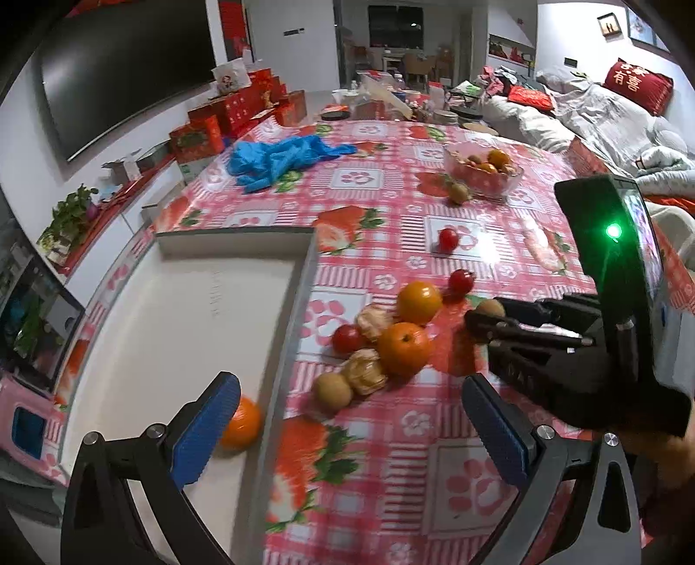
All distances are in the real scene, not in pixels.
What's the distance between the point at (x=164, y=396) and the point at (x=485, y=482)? 9.9 inches
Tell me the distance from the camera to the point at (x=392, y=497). 5.2 inches
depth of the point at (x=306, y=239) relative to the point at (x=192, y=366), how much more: 2.1 inches
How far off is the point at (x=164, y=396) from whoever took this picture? 6.8 inches
